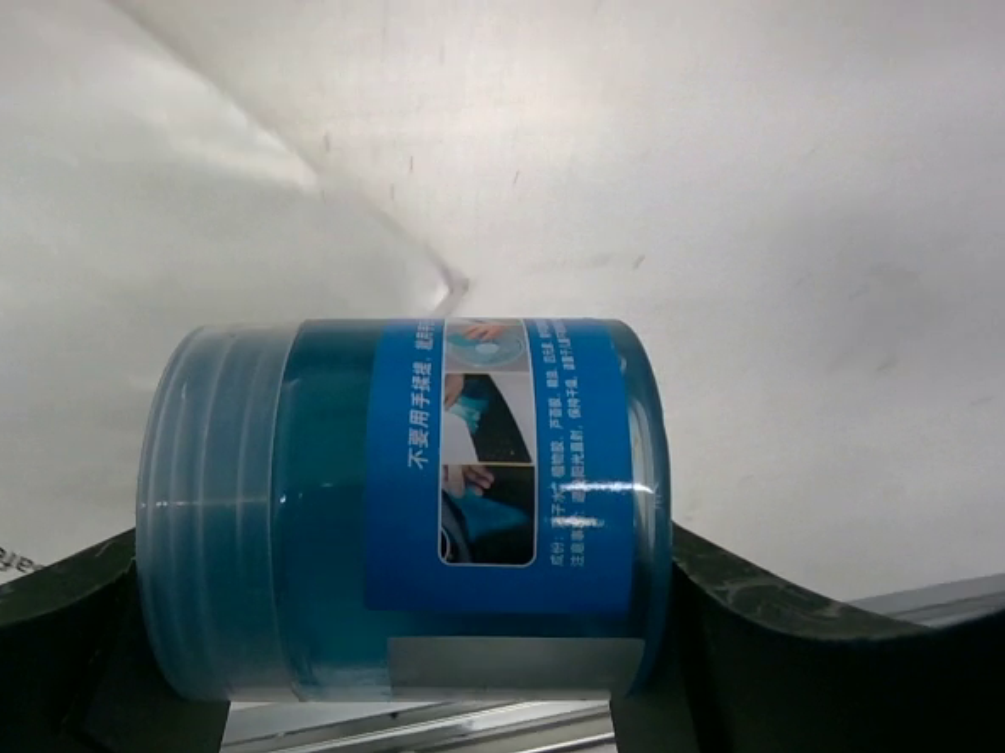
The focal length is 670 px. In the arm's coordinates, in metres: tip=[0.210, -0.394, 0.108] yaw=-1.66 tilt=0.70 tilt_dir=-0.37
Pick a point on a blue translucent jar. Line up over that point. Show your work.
Blue translucent jar: at (411, 509)
Going straight down, the gripper lands at: (425, 488)
Gap right in the image ~ -0.013 m
Gap up in the image ~ 0.020 m, after correcting for the viewing angle (in raw pixels, the point is below the landing spot)
Image right, in the arm's axes = (cos(yaw), sin(yaw)) = (cos(-1.66), sin(-1.66)) = (-0.089, -0.996)
Image up, in the arm's axes = (-sin(yaw), cos(yaw)) = (0.996, -0.089)
Move = gap right * image right + gap up * image up = -0.013 * (-0.089, -0.996) + 0.020 * (0.996, -0.089) = (0.021, 0.011) m
New position = tip + move = (0.210, -0.394) + (0.021, 0.011) = (0.231, -0.383) m
Distance to move = sqrt(0.021**2 + 0.011**2) = 0.024 m
Lined up before the move (within 0.02 m)? 0.024 >= 0.02, so no
